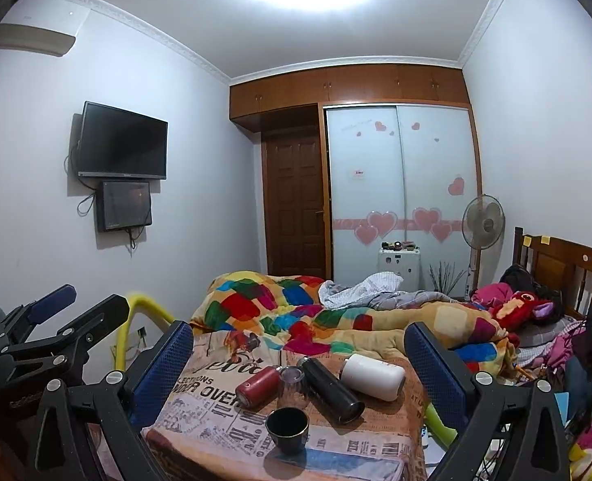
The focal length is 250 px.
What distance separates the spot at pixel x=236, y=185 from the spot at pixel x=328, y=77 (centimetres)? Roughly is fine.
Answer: approximately 157 centimetres
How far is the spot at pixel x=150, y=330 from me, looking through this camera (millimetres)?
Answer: approximately 1478 millimetres
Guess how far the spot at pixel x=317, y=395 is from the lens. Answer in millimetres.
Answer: approximately 467 millimetres
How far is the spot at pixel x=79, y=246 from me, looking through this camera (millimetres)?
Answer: approximately 996 millimetres
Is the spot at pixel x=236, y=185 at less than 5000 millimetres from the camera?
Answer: yep
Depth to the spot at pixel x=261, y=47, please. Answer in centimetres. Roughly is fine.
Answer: approximately 182 centimetres
